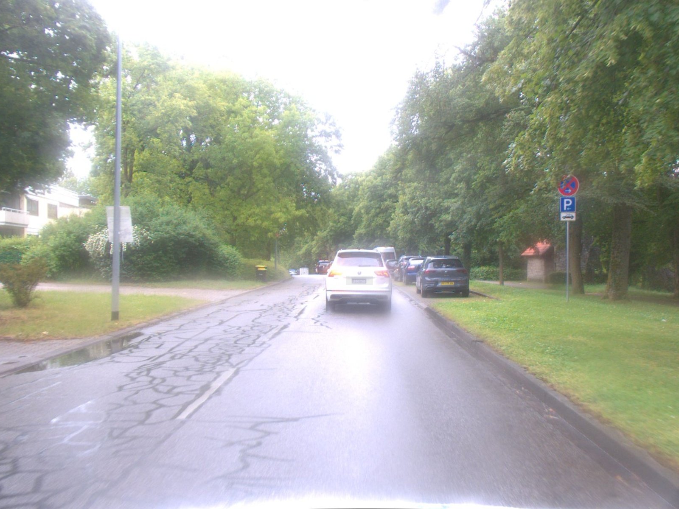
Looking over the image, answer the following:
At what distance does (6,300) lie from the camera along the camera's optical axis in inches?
781

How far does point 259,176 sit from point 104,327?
1148 inches

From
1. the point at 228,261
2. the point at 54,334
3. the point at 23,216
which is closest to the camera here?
the point at 54,334

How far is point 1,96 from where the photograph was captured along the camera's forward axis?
16.2 metres

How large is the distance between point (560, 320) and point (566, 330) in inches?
71.0

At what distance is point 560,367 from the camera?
8.12m

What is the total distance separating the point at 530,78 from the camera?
10.1m

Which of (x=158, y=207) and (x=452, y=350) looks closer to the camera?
(x=452, y=350)

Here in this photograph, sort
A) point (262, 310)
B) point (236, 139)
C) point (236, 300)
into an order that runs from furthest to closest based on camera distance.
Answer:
point (236, 139) > point (236, 300) > point (262, 310)

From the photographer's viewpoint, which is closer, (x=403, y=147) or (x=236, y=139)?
(x=403, y=147)

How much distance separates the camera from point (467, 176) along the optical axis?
133 ft

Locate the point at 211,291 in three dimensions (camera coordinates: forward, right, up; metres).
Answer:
(30.40, -5.60, -1.54)

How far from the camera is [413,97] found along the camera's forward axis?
24.8m

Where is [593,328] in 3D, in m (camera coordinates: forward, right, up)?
(13.53, 5.08, -1.41)

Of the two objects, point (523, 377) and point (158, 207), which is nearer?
point (523, 377)

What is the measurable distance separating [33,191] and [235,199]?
107ft

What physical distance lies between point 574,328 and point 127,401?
9082 millimetres

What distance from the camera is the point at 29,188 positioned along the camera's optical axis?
16.5m

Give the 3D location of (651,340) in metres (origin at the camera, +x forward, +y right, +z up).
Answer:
(12.12, 5.60, -1.47)

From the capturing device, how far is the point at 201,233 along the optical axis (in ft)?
119

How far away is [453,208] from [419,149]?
1703 cm

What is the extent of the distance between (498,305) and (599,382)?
11.2m

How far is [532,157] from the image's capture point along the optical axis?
36.2ft
